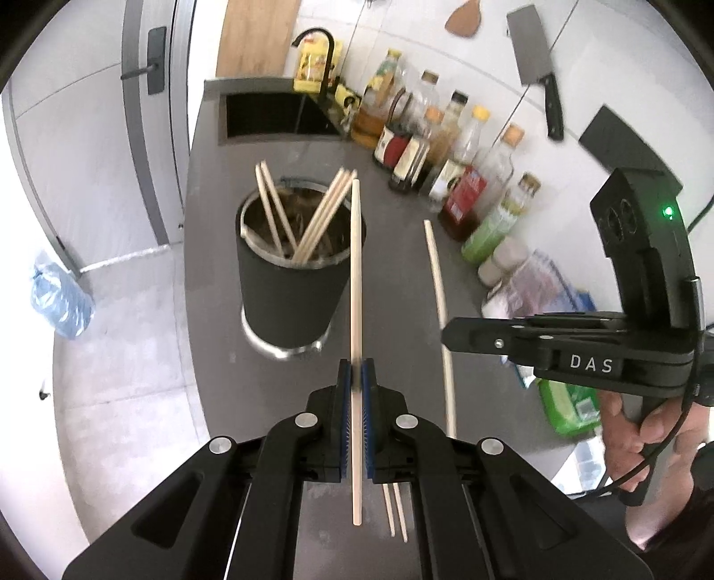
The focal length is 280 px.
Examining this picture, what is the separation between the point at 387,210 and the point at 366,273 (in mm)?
171

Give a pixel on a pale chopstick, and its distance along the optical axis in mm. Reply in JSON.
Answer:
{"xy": [356, 268], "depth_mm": 150}

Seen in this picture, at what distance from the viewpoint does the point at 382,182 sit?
56.7 centimetres

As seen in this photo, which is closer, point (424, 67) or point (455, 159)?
point (455, 159)

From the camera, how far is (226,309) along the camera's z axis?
1.057 ft

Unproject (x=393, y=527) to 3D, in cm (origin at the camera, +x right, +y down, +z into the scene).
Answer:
(3.9, 26.0, 23.2)

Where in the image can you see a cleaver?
(536, 67)

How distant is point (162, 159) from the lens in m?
0.85

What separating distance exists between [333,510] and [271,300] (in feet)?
0.76

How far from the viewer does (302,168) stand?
0.52 meters

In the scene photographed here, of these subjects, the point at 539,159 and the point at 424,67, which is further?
the point at 424,67

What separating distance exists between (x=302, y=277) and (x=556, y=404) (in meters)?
0.45

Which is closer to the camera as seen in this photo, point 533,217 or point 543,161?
point 543,161

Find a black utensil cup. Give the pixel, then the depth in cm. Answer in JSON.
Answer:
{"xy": [290, 286], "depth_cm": 20.3}

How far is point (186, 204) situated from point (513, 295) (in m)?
0.56

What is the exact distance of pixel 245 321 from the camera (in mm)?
312

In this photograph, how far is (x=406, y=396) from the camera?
1.081ft

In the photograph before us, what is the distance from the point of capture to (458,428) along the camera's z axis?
322 mm

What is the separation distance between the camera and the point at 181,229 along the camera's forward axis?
123.3cm

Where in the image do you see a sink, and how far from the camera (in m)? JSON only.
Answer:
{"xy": [277, 118], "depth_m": 0.642}

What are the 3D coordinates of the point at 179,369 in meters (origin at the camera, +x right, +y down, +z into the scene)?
(-0.804, 0.317, 1.018)
